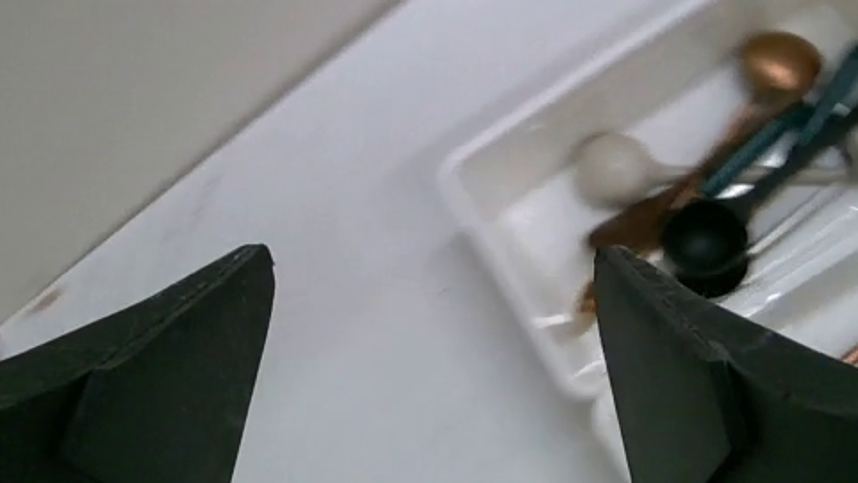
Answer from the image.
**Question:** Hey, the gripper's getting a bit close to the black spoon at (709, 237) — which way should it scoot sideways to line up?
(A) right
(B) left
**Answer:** A

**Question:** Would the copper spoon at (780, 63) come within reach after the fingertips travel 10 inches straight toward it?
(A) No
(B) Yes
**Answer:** A

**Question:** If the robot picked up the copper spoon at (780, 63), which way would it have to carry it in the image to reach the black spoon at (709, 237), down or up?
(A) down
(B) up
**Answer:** A

